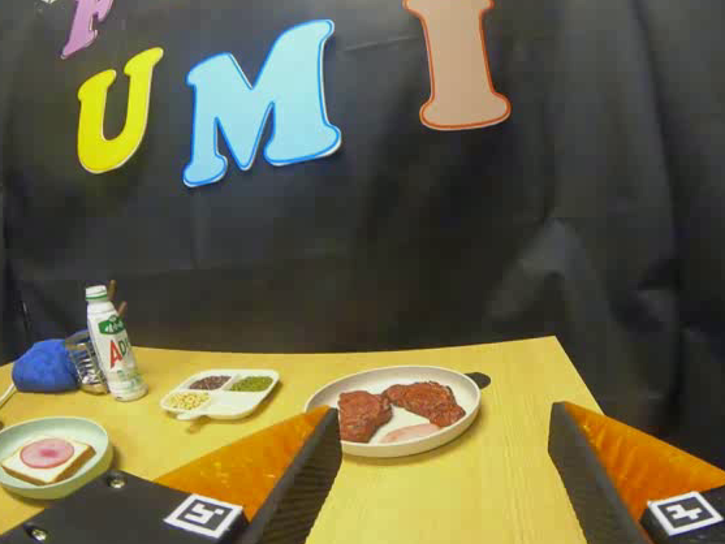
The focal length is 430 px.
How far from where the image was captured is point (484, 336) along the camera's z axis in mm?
729

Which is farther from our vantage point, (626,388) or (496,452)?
(626,388)

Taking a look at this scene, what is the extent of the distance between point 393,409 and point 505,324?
1.088 feet

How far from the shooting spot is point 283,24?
707 millimetres

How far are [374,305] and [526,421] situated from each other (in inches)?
15.51

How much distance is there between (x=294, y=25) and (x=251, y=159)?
319 mm

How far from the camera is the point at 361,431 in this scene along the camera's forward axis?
0.42 meters

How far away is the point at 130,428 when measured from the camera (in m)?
0.49

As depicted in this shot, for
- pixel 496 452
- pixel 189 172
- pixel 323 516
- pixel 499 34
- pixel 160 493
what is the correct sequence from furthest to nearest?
pixel 189 172, pixel 499 34, pixel 496 452, pixel 323 516, pixel 160 493

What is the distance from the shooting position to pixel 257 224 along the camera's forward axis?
767 millimetres

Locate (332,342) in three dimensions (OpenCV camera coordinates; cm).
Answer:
(-5.8, 14.9, 77.6)

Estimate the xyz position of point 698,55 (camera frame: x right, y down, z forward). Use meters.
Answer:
(0.515, -0.399, 0.433)

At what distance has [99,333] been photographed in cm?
56.1

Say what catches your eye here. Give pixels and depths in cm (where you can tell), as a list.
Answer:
- bottle (112, 346): 56.9 cm
- white tray (453, 380): 49.5 cm
- bread (55, 469)

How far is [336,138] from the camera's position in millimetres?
701

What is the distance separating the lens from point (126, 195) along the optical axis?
0.85 metres

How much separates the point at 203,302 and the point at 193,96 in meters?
0.48

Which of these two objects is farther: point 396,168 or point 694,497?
point 396,168
